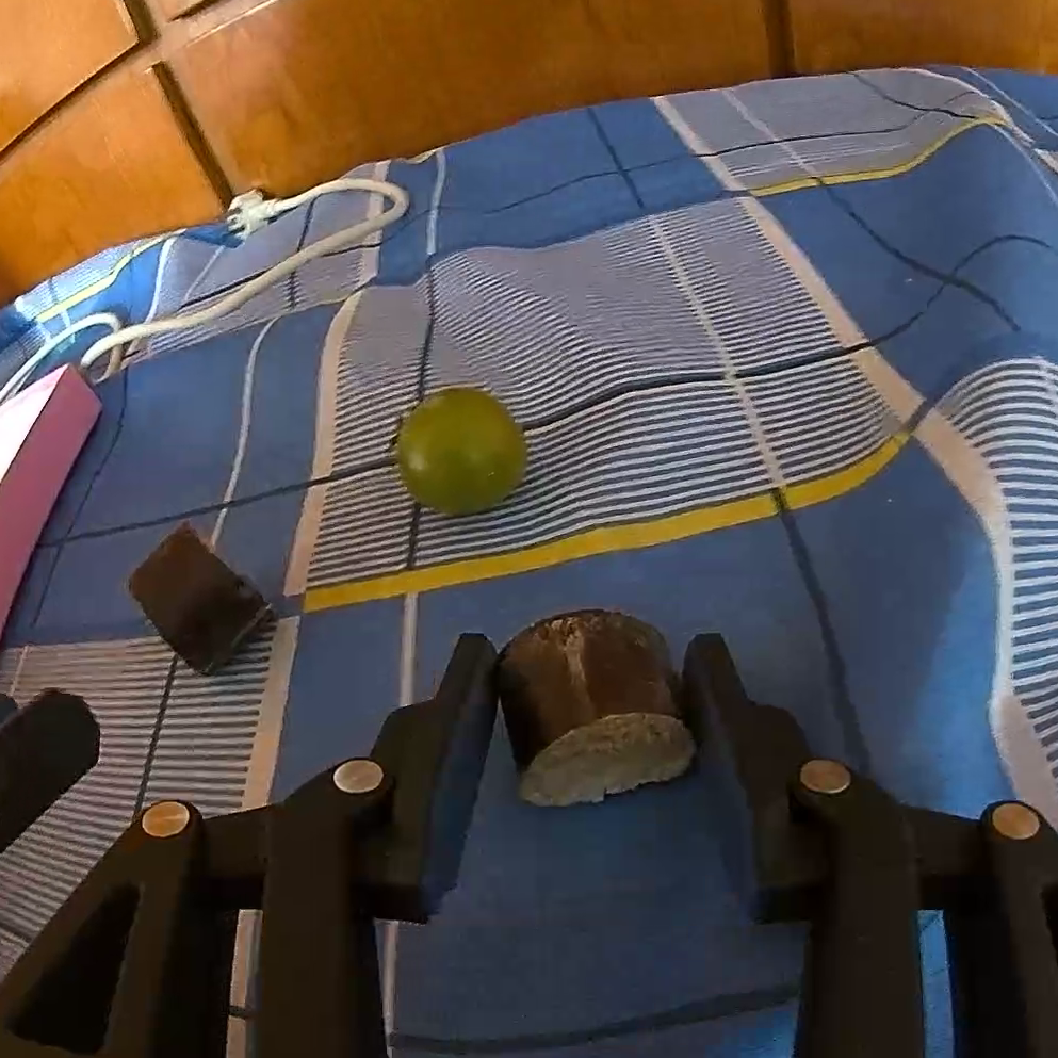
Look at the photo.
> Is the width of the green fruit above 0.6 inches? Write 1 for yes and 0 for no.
1
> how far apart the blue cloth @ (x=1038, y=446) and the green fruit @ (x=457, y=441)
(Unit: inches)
The estimated distance from the green fruit @ (x=457, y=441) to the blue cloth @ (x=1038, y=446) is 5.3 inches.
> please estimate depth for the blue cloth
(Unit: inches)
The depth of the blue cloth is 4.7 inches.
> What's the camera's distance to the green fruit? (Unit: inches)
In camera coordinates, the green fruit has a depth of 6.2 inches.
